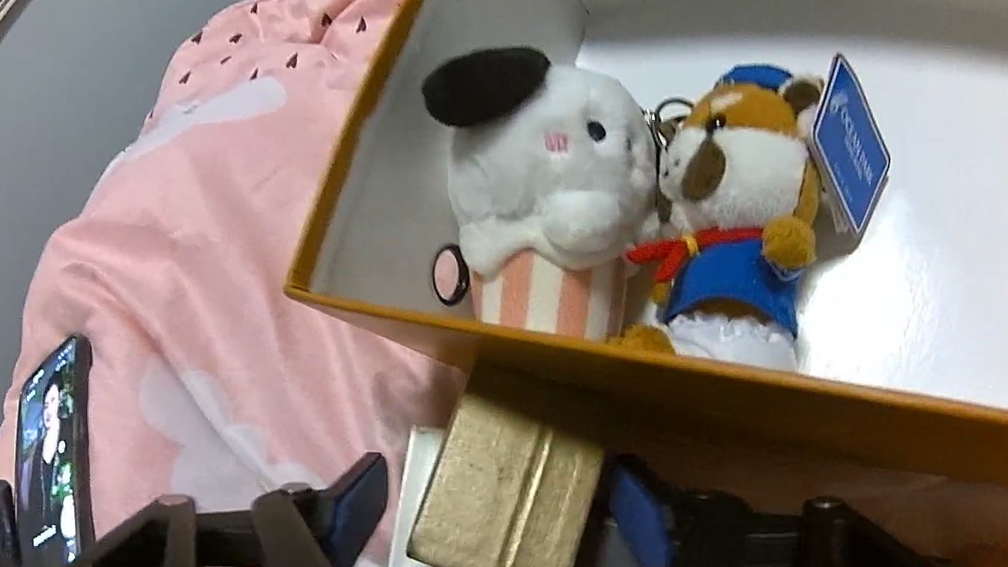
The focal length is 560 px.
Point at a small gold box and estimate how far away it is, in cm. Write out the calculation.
Position in the image: (509, 510)
Endpoints: (437, 462), (587, 515)
Apparent size = √((587 − 437)² + (515 − 462)²) = 159 px
Physical size ≈ 4.2 cm
Depth = focal length × physical size / apparent size = 560 × 4.2 / 159 = 14.8 cm
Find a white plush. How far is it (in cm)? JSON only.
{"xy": [554, 202], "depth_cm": 16.8}
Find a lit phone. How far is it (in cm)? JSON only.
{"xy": [51, 450], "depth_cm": 20.5}
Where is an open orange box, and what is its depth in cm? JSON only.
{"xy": [733, 381], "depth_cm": 9.1}
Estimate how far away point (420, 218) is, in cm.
18.9
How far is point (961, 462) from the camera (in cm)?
10.5
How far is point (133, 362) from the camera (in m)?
0.222
